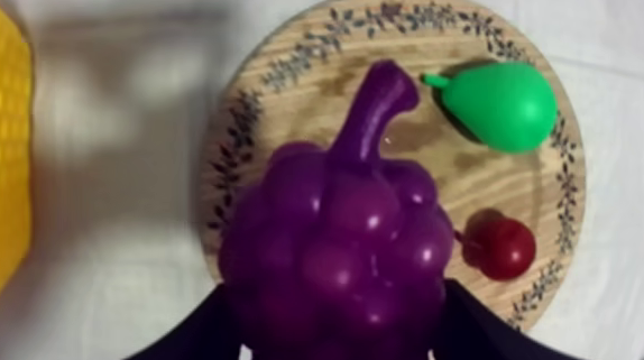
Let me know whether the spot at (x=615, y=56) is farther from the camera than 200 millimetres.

Yes

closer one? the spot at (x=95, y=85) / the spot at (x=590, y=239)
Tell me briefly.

The spot at (x=95, y=85) is nearer.

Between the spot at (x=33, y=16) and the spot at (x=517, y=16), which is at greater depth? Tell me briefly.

The spot at (x=517, y=16), I'd say.

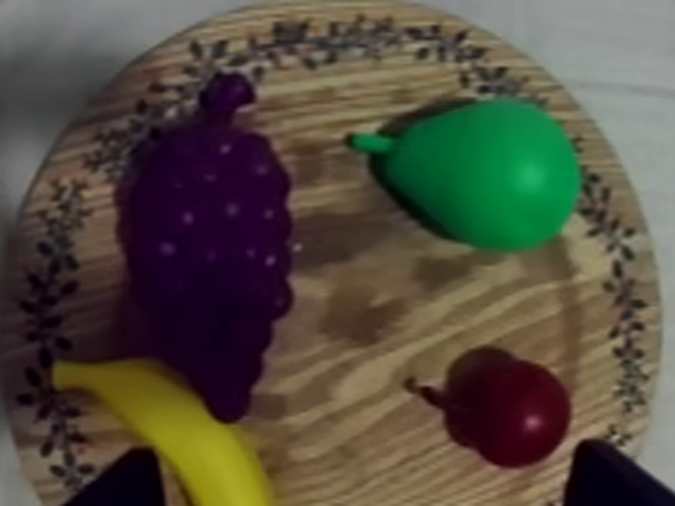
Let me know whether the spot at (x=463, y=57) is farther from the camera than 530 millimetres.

No

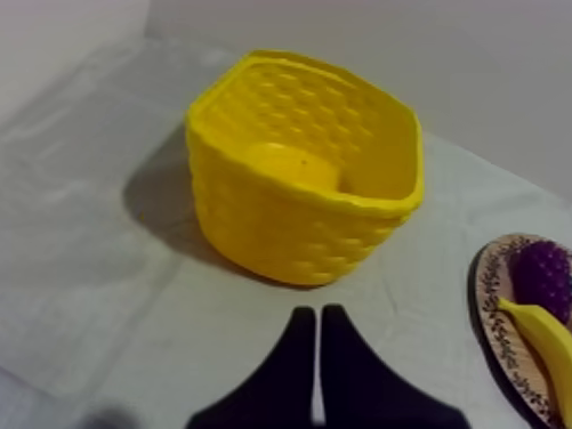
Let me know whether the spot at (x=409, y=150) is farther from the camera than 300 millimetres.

Yes

